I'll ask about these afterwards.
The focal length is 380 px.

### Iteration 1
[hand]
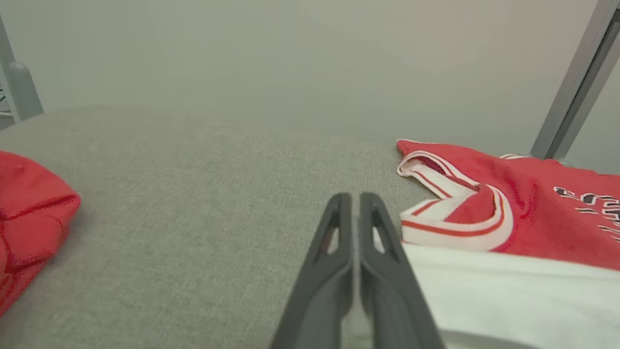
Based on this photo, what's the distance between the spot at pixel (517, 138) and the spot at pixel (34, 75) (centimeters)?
Just about 94.3 centimeters.

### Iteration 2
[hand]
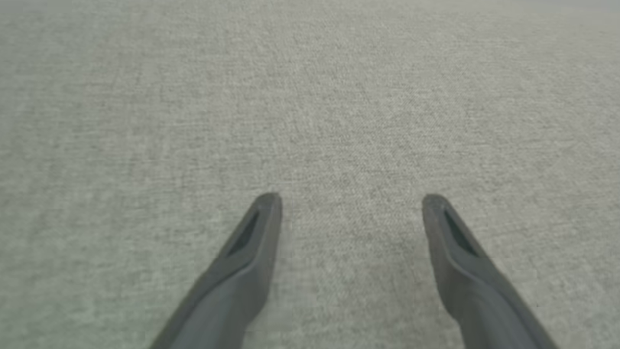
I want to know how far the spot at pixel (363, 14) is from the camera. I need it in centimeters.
That's 22.1 centimeters.
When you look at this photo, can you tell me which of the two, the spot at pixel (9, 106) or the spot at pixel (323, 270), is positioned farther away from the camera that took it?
My answer is the spot at pixel (9, 106).
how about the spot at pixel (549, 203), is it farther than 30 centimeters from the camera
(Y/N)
N

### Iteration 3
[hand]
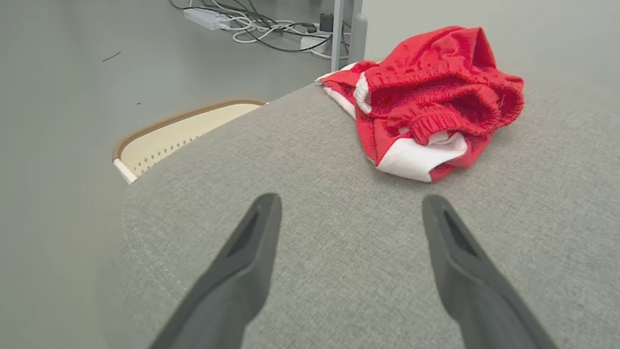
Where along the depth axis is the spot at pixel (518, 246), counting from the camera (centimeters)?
Around 19.7 centimeters.
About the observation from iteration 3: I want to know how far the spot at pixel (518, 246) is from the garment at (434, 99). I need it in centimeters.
Somewhere around 11.2 centimeters.
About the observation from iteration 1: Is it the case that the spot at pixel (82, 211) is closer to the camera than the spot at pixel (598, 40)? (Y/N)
Y
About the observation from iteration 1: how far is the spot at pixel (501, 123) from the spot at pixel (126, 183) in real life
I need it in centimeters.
The distance is about 55.8 centimeters.
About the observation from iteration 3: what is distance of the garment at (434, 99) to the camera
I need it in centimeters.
It's about 25.2 centimeters away.
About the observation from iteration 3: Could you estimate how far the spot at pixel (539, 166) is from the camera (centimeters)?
Somewhere near 24.9 centimeters.
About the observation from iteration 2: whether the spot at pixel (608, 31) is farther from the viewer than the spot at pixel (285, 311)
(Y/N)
Y
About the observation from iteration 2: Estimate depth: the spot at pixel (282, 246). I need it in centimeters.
That's 10.7 centimeters.
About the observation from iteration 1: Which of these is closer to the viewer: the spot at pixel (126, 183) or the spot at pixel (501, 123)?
The spot at pixel (126, 183) is the nearer one.
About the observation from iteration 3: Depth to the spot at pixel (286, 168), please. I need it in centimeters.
That's 25.8 centimeters.
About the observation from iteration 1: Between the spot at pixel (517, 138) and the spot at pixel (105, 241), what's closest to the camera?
I'd say the spot at pixel (105, 241).
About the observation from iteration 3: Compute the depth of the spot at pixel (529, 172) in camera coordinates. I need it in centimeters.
24.4 centimeters from the camera.
